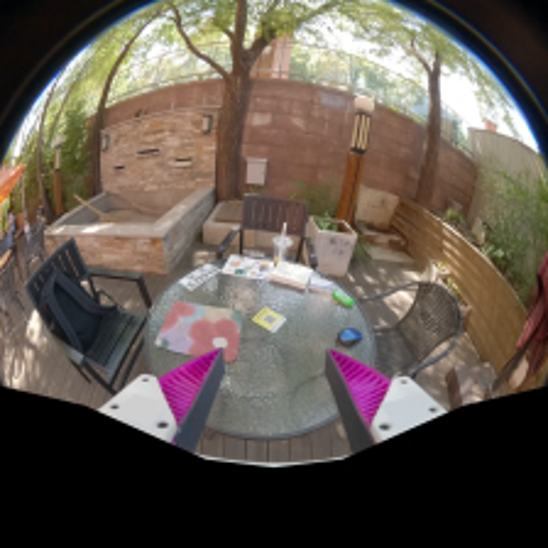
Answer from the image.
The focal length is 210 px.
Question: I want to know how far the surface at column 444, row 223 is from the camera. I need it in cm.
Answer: approximately 215.4 cm

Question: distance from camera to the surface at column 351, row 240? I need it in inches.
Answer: approximately 80.9 in

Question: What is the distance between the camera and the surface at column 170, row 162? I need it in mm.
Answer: approximately 2905 mm

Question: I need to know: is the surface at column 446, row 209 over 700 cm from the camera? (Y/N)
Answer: N

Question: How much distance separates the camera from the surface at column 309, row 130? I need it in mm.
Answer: approximately 2899 mm

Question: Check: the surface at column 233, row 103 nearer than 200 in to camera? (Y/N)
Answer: Y

